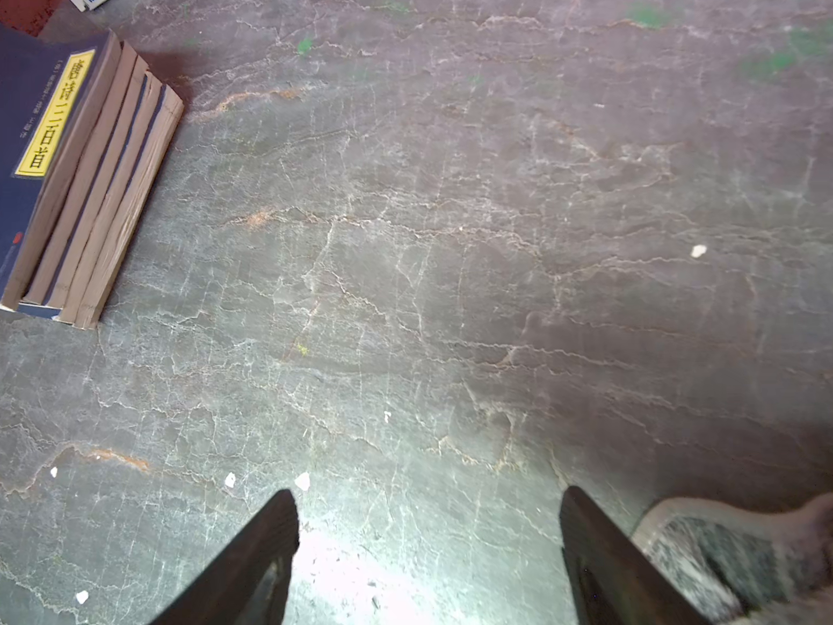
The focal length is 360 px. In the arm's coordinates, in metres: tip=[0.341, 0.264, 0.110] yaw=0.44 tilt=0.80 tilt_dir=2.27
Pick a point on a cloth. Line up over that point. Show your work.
Cloth: at (753, 559)
Going straight down, the gripper lands at: (477, 474)
Offset right in the picture: about 0.108 m
Offset up in the picture: about -0.024 m
Picture right, in the arm's axes = (cos(yaw), sin(yaw)) = (cos(0.44), sin(0.44)) = (0.905, 0.426)
Picture up, in the arm's axes = (-sin(yaw), cos(yaw)) = (-0.426, 0.905)
Move = offset right * picture right + offset up * picture up = 0.108 * (0.905, 0.426) + (-0.024) * (-0.426, 0.905) = (0.108, 0.024) m
Goal = tip + move = (0.341, 0.264) + (0.108, 0.024) = (0.449, 0.288) m
Distance to move = sqrt(0.108^2 + 0.024^2) = 0.111 m
Lined up before moving (within 0.02 m)? 0.111 >= 0.02, so no
